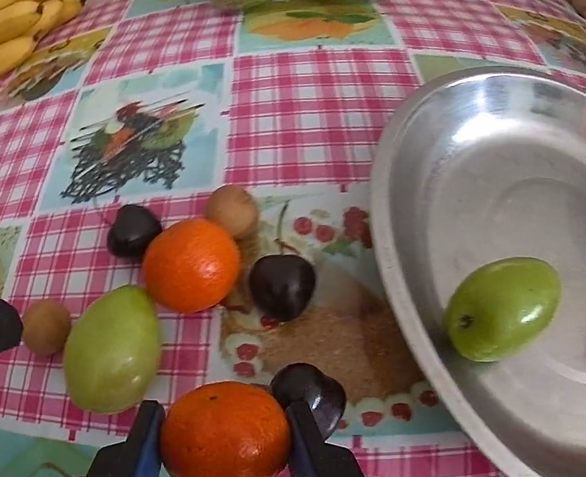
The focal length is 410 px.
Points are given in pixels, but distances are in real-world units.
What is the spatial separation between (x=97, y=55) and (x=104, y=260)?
22.6 centimetres

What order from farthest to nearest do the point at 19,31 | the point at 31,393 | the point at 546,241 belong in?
the point at 19,31 → the point at 546,241 → the point at 31,393

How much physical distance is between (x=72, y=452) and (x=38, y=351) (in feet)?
0.17

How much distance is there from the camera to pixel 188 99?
0.838ft

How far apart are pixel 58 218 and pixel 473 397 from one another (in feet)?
0.77

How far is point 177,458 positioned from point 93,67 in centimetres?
32.0

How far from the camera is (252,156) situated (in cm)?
22.2

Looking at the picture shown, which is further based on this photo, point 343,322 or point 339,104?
point 339,104

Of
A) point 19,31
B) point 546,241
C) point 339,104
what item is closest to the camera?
point 546,241

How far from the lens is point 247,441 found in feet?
0.30

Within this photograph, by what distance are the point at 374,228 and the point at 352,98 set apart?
0.398 ft

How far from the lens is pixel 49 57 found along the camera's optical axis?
33.5cm

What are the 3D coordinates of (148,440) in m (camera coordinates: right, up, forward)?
(-0.036, -0.051, 0.089)

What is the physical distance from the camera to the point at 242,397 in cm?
10.2

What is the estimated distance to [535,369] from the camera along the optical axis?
5.91 inches

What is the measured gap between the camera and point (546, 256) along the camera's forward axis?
0.588 ft

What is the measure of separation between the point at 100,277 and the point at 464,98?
0.22m

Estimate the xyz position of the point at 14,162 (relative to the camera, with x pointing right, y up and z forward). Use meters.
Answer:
(-0.200, 0.065, 0.246)

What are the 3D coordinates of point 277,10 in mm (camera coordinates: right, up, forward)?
(-4, 198, 311)

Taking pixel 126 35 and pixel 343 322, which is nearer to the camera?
pixel 343 322

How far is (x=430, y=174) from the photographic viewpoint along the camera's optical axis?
19.9cm

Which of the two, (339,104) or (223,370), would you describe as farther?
(339,104)

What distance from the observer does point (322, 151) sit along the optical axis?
0.22m
